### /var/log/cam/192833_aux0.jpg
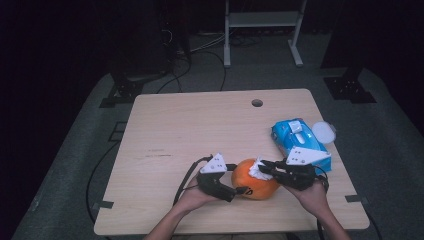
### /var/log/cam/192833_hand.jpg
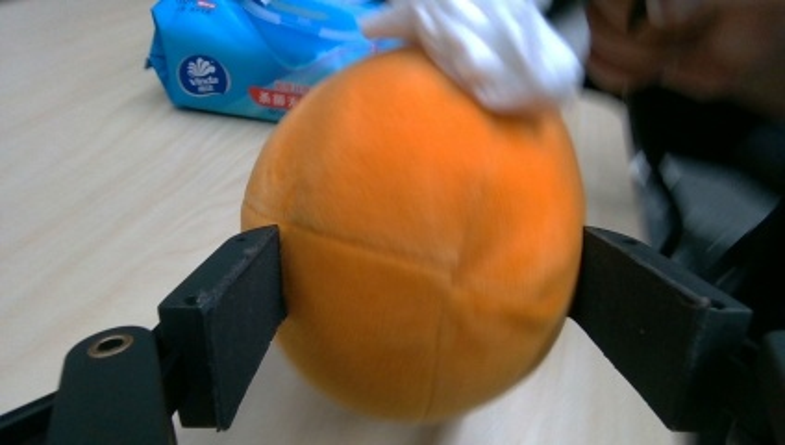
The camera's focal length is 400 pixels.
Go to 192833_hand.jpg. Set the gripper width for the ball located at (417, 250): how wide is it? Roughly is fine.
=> 8 centimeters
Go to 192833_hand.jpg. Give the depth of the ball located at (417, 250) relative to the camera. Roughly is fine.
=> 8 centimeters
